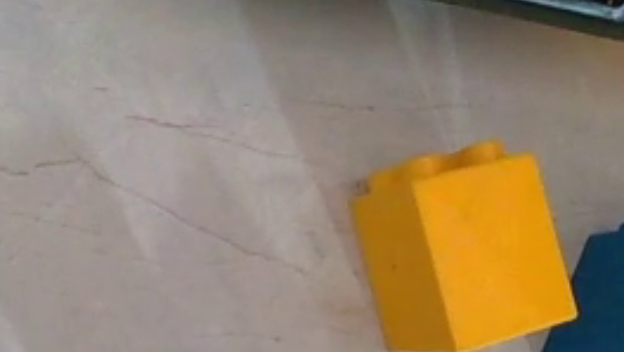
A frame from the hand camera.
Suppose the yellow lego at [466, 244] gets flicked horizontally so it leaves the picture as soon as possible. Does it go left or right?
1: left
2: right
2
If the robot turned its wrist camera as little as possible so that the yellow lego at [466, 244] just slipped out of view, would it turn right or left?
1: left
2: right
1
